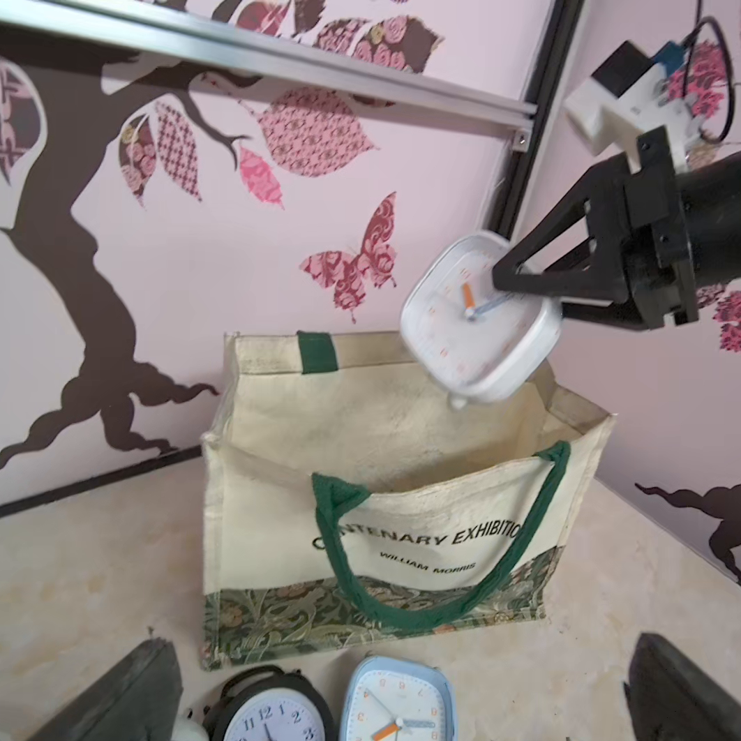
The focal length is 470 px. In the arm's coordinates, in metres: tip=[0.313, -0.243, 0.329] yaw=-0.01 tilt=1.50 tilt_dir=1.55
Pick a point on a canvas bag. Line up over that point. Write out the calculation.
Canvas bag: at (392, 510)
Spot straight below the gripper: below the image
Error right in the image ≈ 0.021 m
Error up in the image ≈ 0.167 m
Image right, in the arm's axes = (cos(yaw), sin(yaw)) = (cos(-0.01), sin(-0.01)) = (1.000, -0.010)
Image up, in the arm's axes = (-sin(yaw), cos(yaw)) = (0.010, 1.000)
Move = error right × image right + error up × image up = 0.021 × (1.000, -0.010) + 0.167 × (0.010, 1.000) = (0.023, 0.167) m
Goal = tip + move = (0.313, -0.243) + (0.023, 0.167) = (0.336, -0.076) m
Length of the move = √(0.023² + 0.167²) = 0.169 m
Lined up to begin with (within 0.02 m)? 0.169 ≥ 0.02, so no
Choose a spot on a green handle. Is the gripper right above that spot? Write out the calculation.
Green handle: at (341, 495)
Spot straight below the gripper: below the image
Error right in the image ≈ -0.013 m
Error up in the image ≈ 0.154 m
Image right, in the arm's axes = (cos(yaw), sin(yaw)) = (cos(-0.01), sin(-0.01)) = (1.000, -0.010)
Image up, in the arm's axes = (-sin(yaw), cos(yaw)) = (0.010, 1.000)
Move = error right × image right + error up × image up = -0.013 × (1.000, -0.010) + 0.154 × (0.010, 1.000) = (-0.011, 0.154) m
Goal = tip + move = (0.313, -0.243) + (-0.011, 0.154) = (0.302, -0.089) m
Length of the move = √((-0.011)² + 0.154²) = 0.154 m
Lined up (within 0.02 m)? 0.154 ≥ 0.02, so no
